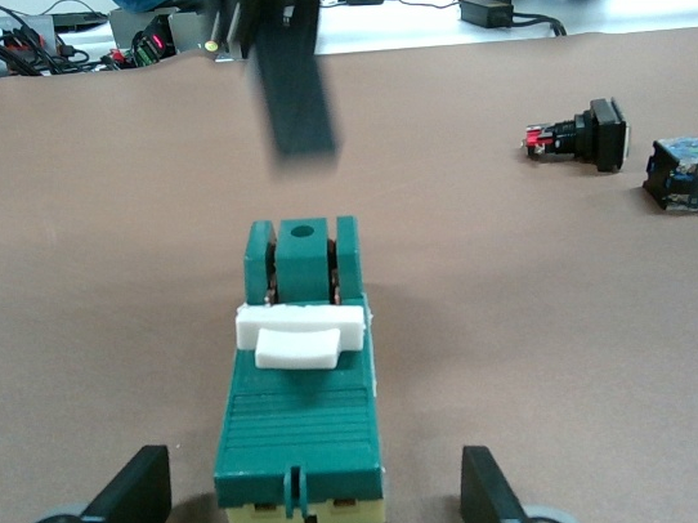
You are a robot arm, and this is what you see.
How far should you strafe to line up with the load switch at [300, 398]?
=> Left 0.003 metres.
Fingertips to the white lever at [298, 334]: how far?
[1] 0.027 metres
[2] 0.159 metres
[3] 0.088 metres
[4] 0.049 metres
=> 4
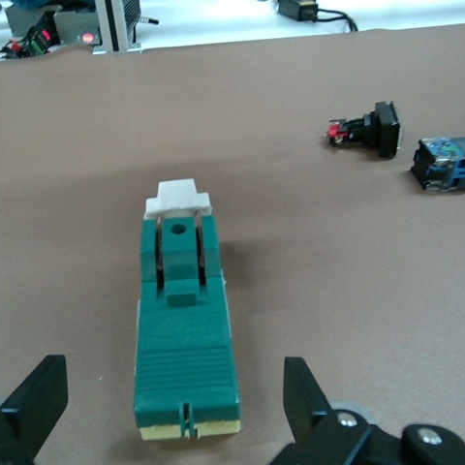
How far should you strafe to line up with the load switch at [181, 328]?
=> Right 0.002 metres.
